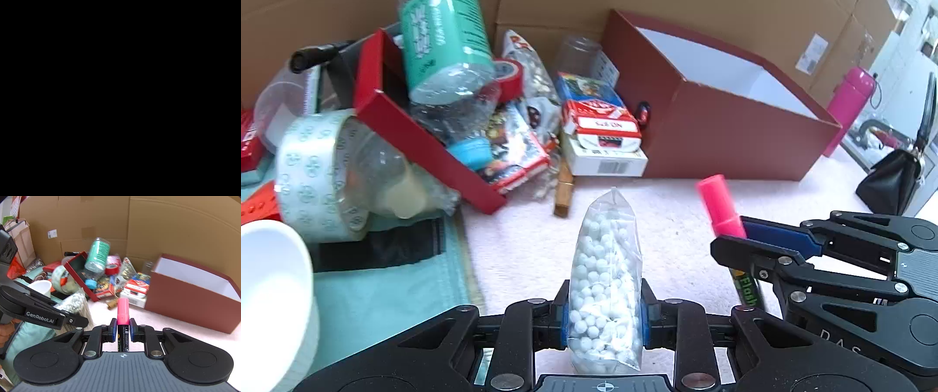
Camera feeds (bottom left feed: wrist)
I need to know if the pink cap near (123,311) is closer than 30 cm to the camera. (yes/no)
yes
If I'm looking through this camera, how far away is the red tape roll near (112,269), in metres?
0.311 m
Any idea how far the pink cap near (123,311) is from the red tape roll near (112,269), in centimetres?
19.9 cm
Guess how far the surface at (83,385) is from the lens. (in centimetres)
3.3 cm
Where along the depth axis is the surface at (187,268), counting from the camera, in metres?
0.345 m
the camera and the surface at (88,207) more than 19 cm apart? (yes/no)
yes
